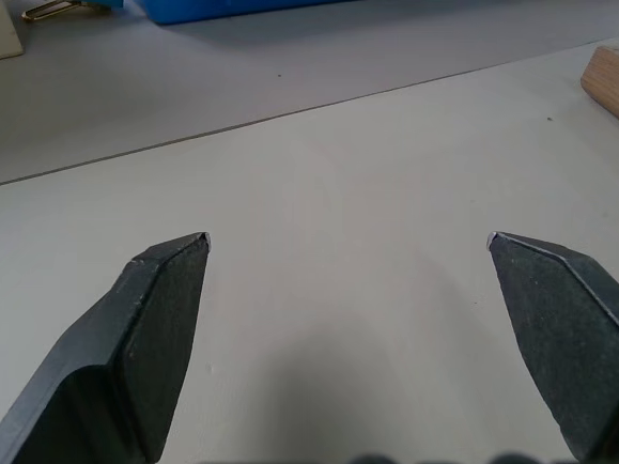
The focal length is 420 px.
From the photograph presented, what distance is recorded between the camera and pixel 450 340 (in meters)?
0.123

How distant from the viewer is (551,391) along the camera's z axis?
0.077m

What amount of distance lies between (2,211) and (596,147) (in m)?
0.256

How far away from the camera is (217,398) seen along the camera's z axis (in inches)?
4.29

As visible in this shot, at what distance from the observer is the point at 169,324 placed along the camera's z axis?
0.078 m

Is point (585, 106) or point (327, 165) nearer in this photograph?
point (327, 165)

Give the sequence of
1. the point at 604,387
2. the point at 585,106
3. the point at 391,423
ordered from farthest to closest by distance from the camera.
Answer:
the point at 585,106 > the point at 391,423 > the point at 604,387

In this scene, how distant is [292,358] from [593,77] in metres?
0.240

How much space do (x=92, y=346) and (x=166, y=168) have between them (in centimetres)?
11.9

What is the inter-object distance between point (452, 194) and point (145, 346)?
0.441ft

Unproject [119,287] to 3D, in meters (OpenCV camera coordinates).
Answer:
(-0.032, 0.009, 0.071)

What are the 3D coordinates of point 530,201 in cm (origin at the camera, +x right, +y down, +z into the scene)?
(8.9, -1.2, 16.6)

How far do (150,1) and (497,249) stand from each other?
0.258 metres

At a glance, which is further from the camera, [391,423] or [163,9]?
[163,9]

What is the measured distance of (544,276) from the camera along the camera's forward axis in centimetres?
8.1

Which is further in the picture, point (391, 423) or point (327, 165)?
point (327, 165)

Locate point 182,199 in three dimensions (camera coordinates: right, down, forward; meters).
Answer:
(-0.047, -0.012, 0.157)

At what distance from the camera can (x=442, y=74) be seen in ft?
0.799

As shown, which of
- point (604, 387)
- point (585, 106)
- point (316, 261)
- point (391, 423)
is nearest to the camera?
point (604, 387)

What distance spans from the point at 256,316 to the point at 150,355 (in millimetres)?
59

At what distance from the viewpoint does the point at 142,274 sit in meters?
0.074

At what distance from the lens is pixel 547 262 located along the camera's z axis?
0.080m

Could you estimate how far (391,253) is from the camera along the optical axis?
0.145 m
